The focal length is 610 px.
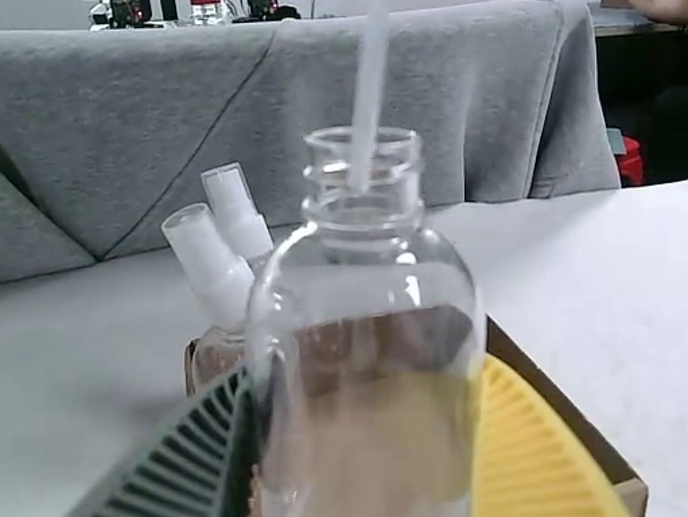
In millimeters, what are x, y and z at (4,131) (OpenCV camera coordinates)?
(-189, -71, 339)

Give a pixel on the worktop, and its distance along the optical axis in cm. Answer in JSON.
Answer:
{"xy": [669, 271], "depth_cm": 39.3}

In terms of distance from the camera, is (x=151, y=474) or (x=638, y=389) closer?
(x=151, y=474)

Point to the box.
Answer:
(578, 423)

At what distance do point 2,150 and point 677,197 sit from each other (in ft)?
1.558

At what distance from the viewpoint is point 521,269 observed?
1.340 ft

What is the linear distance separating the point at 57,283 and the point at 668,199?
0.466 m

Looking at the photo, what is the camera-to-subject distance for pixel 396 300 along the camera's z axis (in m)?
0.092

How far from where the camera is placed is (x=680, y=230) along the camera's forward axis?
43.5cm

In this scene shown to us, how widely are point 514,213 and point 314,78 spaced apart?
195 mm

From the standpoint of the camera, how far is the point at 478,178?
46.9cm

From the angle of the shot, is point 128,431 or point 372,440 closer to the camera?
point 372,440

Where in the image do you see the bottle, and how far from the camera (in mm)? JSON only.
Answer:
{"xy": [360, 326], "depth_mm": 92}

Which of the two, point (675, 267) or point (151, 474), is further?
point (675, 267)

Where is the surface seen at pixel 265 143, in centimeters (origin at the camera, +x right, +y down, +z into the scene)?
(-5.2, -7.6, 40.0)

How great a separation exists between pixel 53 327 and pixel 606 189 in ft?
1.408

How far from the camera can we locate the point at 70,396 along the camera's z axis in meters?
0.342

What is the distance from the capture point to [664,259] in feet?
1.331

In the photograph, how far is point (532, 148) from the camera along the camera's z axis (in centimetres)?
45.6

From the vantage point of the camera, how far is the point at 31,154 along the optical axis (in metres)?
0.355
